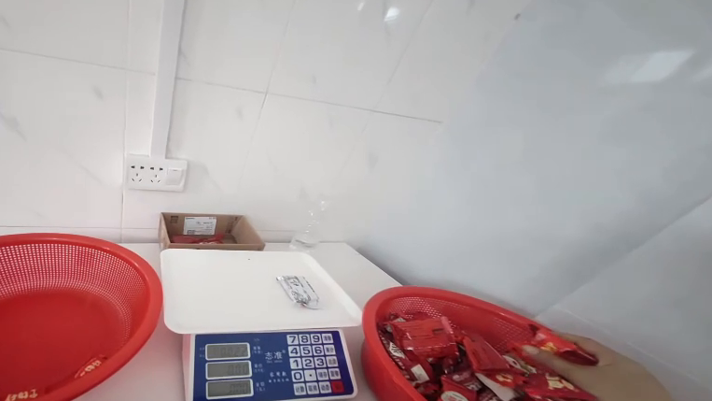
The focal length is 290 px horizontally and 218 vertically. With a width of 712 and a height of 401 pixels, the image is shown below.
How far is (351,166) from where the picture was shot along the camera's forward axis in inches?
31.57

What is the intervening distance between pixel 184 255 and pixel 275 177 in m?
0.332

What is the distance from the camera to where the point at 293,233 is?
0.770 meters

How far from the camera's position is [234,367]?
326 mm

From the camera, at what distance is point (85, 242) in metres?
0.329

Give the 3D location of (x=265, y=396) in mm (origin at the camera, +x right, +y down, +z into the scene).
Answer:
(-95, 323, 331)

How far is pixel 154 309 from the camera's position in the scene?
28.3 cm

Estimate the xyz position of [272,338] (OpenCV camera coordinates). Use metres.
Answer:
(-0.098, 0.247, 0.377)

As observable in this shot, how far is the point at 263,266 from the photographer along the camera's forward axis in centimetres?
50.0

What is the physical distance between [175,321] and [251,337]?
0.364 feet

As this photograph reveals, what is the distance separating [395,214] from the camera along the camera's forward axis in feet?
2.868

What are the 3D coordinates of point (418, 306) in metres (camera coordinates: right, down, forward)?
(0.107, 0.252, 0.612)

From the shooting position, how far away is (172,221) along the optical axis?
579 mm

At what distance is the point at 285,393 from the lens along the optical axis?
0.348 m

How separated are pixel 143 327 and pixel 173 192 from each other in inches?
15.36

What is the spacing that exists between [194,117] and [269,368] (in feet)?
1.820
